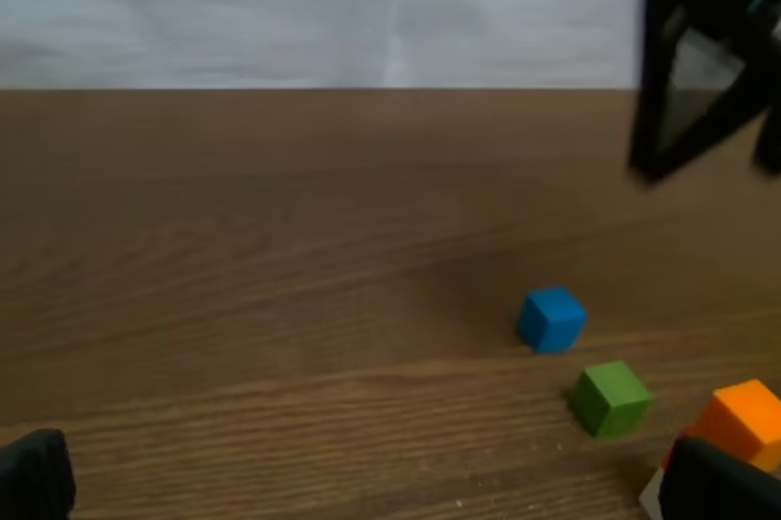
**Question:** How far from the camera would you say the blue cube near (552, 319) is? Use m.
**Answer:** 0.354 m.

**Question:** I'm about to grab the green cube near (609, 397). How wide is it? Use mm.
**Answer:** 39 mm.

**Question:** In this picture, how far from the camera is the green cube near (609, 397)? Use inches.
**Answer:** 12.2 in.

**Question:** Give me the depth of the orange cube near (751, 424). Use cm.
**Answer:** 24.4 cm.

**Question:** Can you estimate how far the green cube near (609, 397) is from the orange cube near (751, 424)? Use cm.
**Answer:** 7.3 cm.

